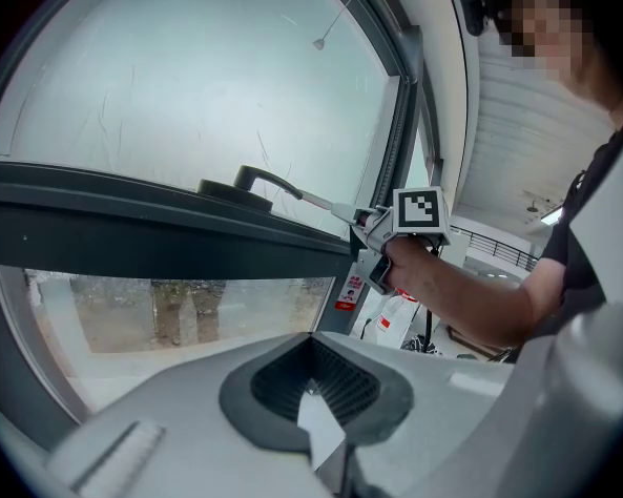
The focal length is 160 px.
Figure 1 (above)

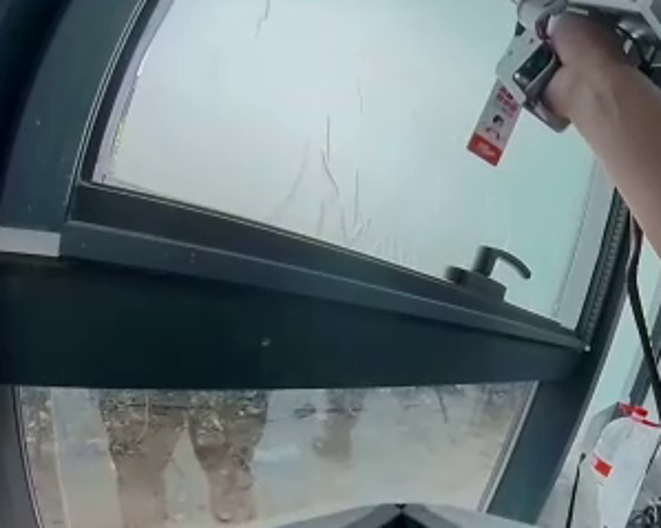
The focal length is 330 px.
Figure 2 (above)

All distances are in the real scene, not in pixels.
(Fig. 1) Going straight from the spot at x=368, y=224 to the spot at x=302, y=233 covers 12.7 cm.
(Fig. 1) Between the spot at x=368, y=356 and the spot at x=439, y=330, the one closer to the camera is the spot at x=368, y=356.
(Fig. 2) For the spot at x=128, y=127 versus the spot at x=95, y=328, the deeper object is the spot at x=128, y=127.
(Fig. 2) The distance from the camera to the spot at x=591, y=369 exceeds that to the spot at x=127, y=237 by 40.1 cm.
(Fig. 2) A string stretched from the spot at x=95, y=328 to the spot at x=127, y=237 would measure 4.9 cm.
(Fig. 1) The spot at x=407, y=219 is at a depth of 19.7 cm.
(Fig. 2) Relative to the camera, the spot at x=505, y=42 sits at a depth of 39.7 cm.
